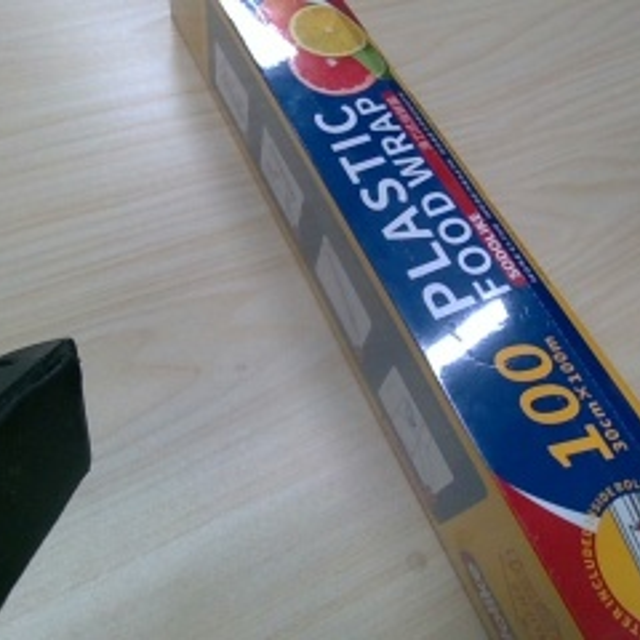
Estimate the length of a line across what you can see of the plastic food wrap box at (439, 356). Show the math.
Real size ≈ 6.5 cm
Endpoints: (375, 404), (544, 279)
Size in the image = √((544 − 375)² + (404 − 279)²) = 210 px
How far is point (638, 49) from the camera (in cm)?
33.6
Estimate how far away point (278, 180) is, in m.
0.216
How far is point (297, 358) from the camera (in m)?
0.205
